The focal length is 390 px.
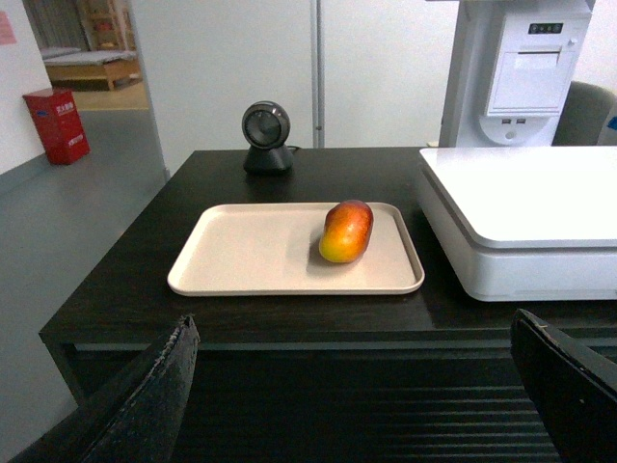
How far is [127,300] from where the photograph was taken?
44.2 centimetres

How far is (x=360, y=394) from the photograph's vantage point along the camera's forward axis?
430 mm

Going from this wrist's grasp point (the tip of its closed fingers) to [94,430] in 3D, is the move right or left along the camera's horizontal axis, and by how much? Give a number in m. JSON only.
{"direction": "left", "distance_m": 0.045}

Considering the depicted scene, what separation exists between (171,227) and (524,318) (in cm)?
56.4

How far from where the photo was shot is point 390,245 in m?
0.53

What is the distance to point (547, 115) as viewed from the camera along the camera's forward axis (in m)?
0.62

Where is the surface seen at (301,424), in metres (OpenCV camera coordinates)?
(-0.018, 0.217, 0.454)

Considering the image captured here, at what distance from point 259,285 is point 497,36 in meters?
0.50

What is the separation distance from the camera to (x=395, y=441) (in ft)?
1.54

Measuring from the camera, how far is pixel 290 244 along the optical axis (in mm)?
536

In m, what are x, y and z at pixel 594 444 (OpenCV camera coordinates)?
(0.054, 0.040, 0.075)

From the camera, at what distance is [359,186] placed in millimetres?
704

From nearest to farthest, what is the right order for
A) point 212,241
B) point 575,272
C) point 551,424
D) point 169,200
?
point 551,424, point 575,272, point 212,241, point 169,200

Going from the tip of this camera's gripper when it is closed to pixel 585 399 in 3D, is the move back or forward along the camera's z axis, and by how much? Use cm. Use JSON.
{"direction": "back", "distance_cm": 2.4}

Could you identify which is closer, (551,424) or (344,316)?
(551,424)

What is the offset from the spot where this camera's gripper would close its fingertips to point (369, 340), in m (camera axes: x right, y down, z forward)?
(0.045, 0.080, 0.296)

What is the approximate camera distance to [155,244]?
21.53 inches

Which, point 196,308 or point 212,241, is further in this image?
point 212,241

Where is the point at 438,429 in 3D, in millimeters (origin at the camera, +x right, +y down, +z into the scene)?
(144, 226, 461)

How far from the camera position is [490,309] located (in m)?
0.41

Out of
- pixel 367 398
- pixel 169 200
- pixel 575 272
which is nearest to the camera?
pixel 575 272

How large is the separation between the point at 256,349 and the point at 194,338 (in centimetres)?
31.7

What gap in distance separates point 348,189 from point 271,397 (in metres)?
0.39

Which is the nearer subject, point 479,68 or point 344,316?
point 344,316

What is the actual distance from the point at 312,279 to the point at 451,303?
0.16 meters

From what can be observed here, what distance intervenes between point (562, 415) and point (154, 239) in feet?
1.82

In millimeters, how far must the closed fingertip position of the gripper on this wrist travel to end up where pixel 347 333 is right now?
304
